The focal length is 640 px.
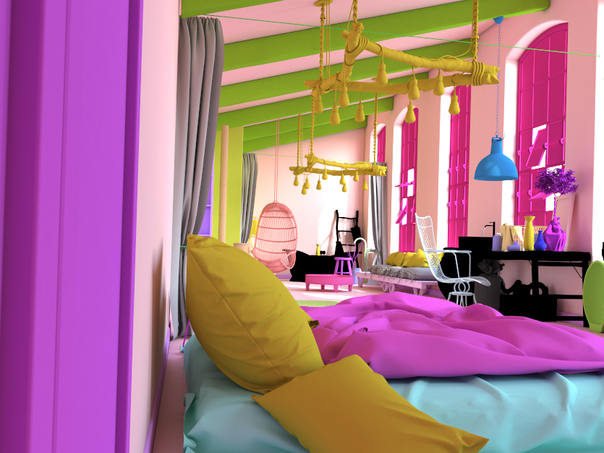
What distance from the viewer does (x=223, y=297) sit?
231cm

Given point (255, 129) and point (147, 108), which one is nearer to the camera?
point (147, 108)

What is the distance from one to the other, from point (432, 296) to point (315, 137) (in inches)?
239

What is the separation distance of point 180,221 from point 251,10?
2.40m

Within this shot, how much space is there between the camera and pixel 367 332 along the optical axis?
2.69m

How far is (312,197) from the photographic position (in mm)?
15912

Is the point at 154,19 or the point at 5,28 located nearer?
the point at 5,28

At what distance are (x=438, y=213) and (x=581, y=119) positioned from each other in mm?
4234

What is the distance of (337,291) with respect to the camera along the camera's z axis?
1133 cm

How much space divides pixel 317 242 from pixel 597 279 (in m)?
9.56

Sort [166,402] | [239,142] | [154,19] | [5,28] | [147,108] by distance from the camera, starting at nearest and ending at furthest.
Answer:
[5,28] < [147,108] < [154,19] < [166,402] < [239,142]

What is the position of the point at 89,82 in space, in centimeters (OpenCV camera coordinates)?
(-27, -18, 81)

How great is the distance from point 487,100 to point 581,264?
137 inches

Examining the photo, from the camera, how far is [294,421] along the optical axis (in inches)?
83.8

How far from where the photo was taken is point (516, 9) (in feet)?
26.2

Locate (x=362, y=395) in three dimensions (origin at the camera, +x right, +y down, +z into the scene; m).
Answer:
(0.20, 0.55, 2.10)

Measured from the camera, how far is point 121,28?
118 centimetres

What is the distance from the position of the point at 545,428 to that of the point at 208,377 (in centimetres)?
133

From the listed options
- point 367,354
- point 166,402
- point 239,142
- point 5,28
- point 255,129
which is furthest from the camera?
point 255,129

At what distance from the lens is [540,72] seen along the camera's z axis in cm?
863

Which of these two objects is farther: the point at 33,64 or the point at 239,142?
the point at 239,142

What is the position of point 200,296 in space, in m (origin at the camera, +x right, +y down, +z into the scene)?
(-0.37, 0.25, 2.31)

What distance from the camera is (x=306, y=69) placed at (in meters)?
9.56
